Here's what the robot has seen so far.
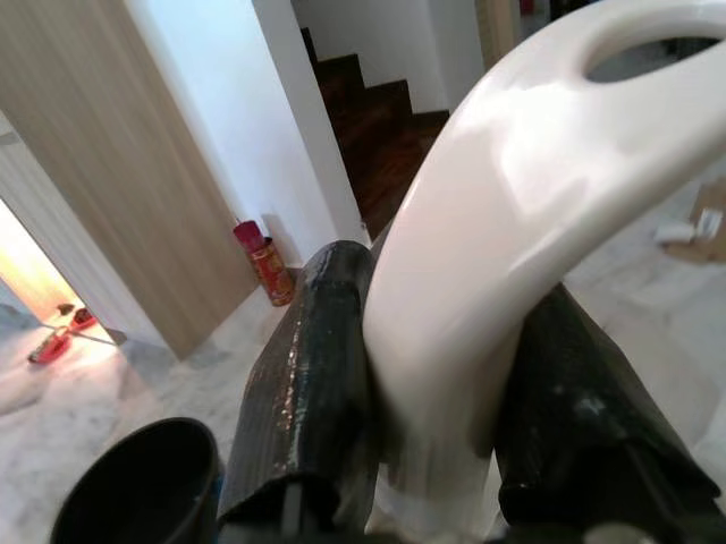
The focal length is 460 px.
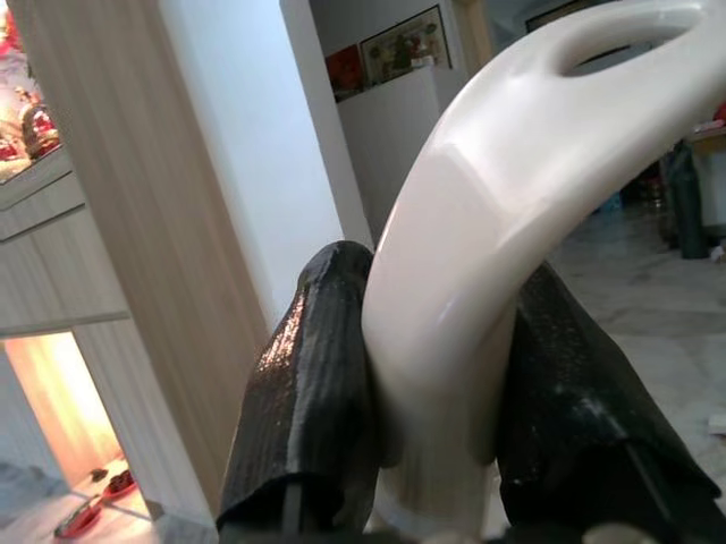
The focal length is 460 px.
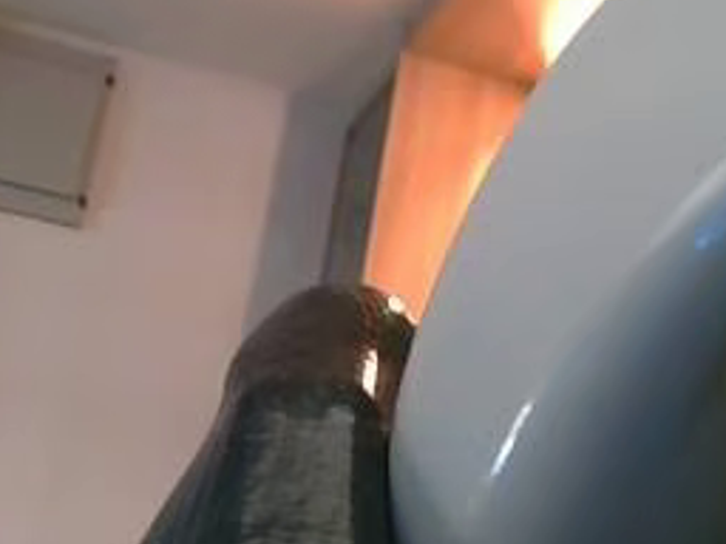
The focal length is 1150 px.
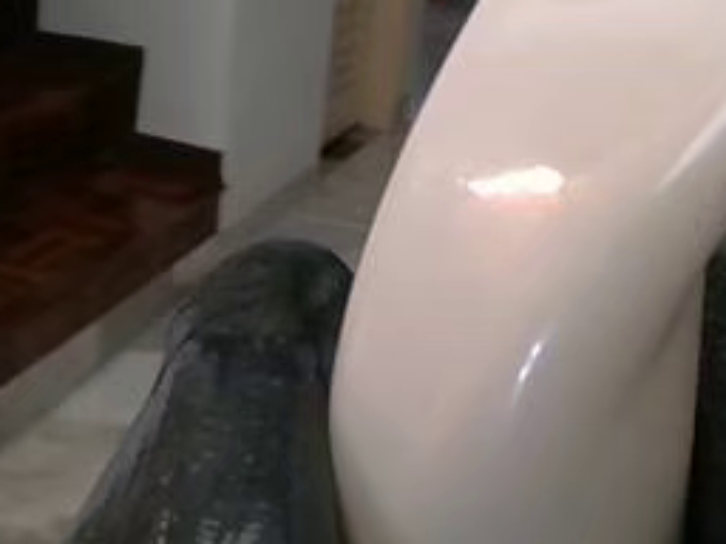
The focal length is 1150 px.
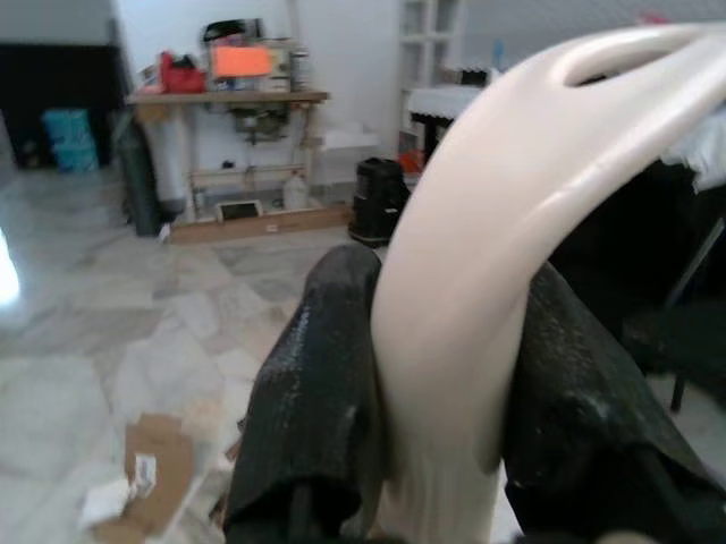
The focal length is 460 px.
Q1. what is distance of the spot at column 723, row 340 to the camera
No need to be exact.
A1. 869 millimetres

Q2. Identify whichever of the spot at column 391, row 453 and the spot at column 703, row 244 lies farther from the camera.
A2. The spot at column 703, row 244

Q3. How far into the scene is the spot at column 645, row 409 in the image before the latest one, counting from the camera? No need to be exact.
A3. 58 millimetres

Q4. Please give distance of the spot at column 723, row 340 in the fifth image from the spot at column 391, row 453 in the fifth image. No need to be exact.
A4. 1058 millimetres

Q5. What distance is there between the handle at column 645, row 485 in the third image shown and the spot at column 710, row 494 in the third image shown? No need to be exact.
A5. 5 millimetres

